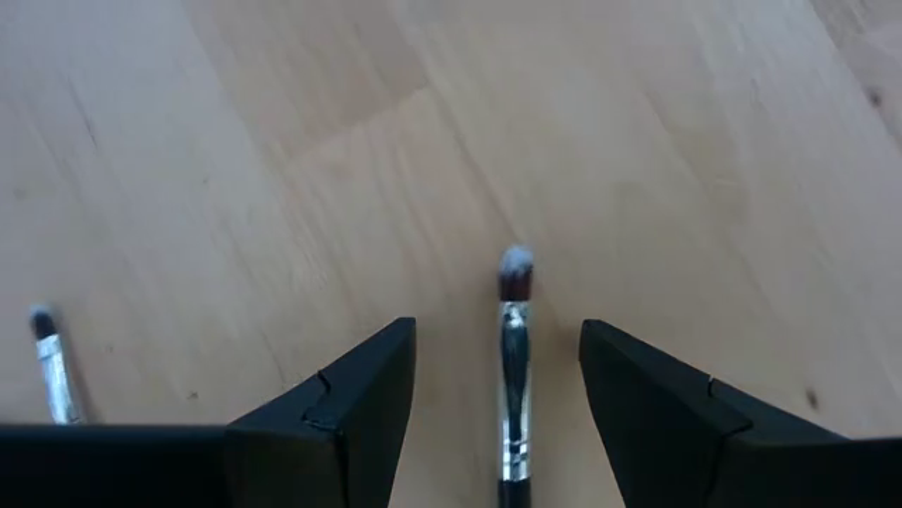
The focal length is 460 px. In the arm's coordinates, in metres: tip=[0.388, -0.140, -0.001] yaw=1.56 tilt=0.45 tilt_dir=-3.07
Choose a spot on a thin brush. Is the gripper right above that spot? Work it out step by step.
Thin brush: pixel (515, 381)
Where the gripper would land: (497, 337)
Error right in the image ≈ 0.004 m
Error up in the image ≈ -0.011 m
Image right, in the arm's axes = (cos(yaw), sin(yaw)) = (cos(1.56), sin(1.56)) = (0.011, 1.000)
Image up, in the arm's axes = (-sin(yaw), cos(yaw)) = (-1.000, 0.011)
Move = error right × image right + error up × image up = 0.004 × (0.011, 1.000) + (-0.011) × (-1.000, 0.011) = (0.011, 0.004) m
Target = tip + move = (0.388, -0.140) + (0.011, 0.004) = (0.399, -0.136) m
Distance to move = √(0.011² + 0.004²) = 0.012 m
Lined up (within 0.02 m)? 0.012 < 0.02, so yes
